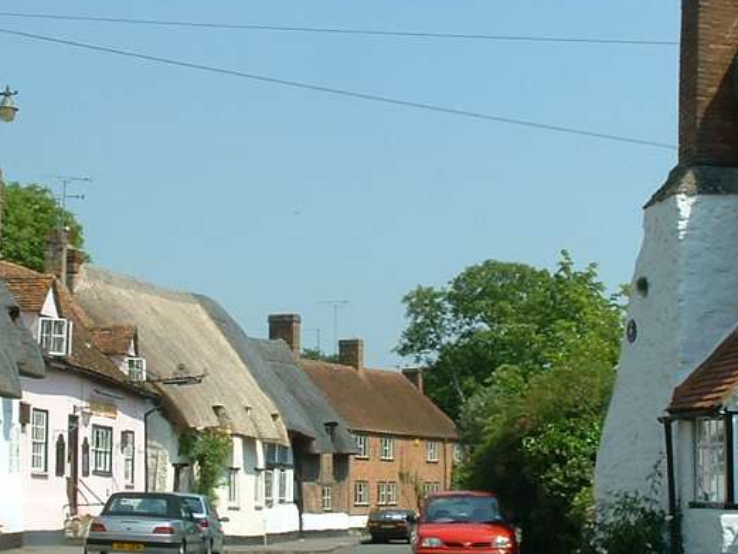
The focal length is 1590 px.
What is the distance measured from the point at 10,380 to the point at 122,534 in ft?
12.4

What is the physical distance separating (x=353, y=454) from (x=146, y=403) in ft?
83.9

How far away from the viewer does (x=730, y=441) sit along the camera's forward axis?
18.5 meters

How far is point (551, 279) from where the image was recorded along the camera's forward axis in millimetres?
61534

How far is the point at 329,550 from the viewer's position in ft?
166

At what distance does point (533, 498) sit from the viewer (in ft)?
100.0

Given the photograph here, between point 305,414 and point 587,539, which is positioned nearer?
point 587,539

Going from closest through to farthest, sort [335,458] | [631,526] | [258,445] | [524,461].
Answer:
[631,526]
[524,461]
[258,445]
[335,458]

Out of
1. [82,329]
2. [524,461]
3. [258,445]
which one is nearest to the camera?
[524,461]

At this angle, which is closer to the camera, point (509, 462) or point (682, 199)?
point (682, 199)

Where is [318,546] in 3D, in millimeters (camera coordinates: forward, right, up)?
(54694, -1752, -9241)

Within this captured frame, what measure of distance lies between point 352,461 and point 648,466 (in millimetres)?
54677

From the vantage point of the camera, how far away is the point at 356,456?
2995 inches

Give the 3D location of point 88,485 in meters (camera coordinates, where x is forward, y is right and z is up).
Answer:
(42.23, -7.45, -5.53)

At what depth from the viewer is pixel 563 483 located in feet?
93.3

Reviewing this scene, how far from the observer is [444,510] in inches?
1149

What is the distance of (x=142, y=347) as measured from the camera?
50137 millimetres

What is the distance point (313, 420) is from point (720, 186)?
48.5 m

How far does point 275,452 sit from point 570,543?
3362cm

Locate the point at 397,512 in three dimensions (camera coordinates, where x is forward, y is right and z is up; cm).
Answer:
(6101, 108, -900)

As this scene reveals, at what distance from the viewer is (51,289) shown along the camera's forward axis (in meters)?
39.8

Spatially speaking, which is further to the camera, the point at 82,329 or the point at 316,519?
the point at 316,519

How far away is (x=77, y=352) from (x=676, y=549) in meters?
25.6
